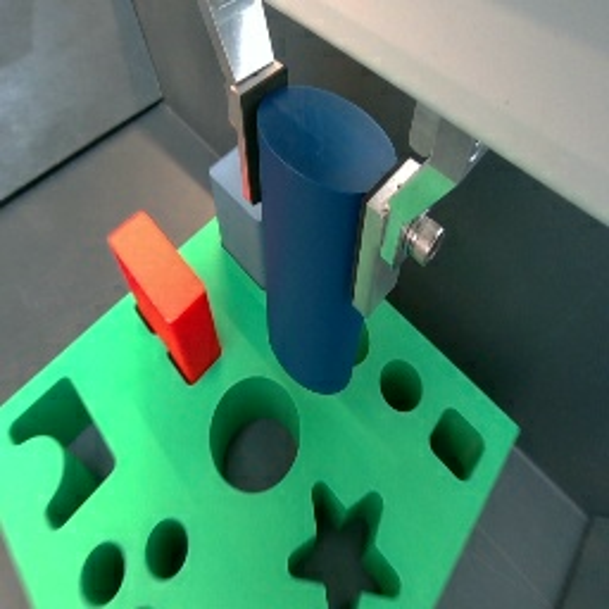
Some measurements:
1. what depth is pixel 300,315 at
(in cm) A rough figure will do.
16
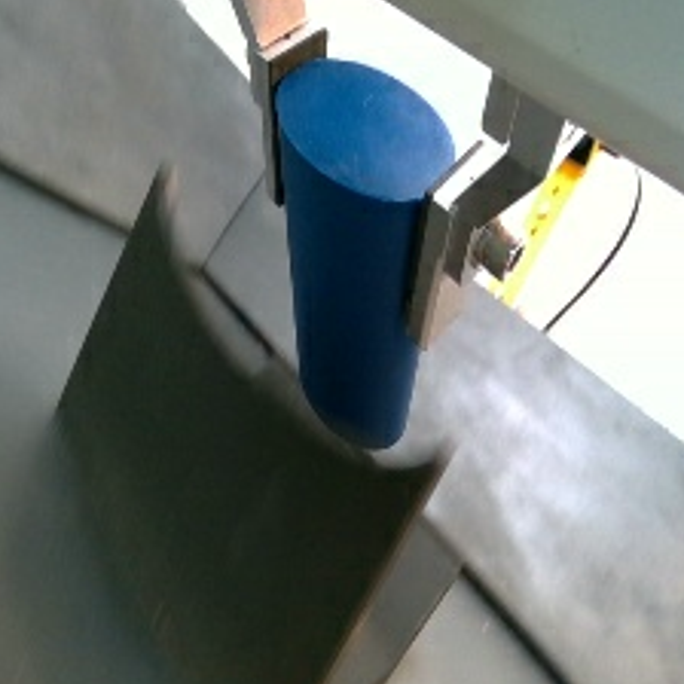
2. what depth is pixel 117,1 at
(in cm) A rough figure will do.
40
